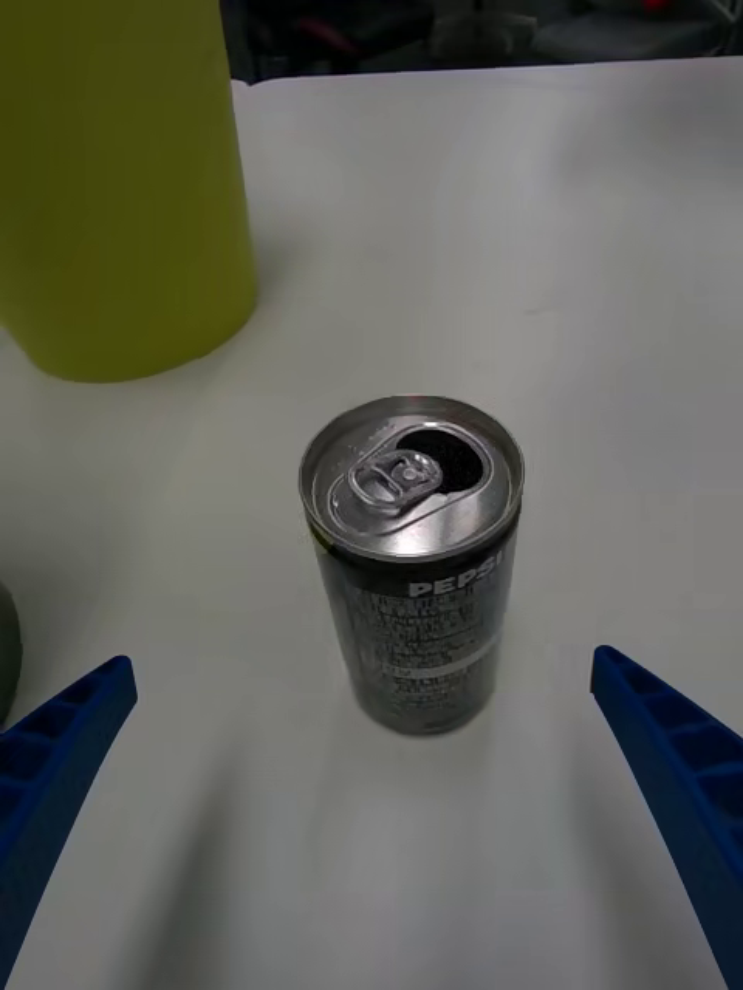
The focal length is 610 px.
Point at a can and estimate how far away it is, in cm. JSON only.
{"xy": [414, 531], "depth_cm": 13.2}
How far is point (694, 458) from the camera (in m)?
0.273
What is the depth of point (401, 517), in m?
0.135
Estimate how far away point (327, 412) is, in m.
0.315
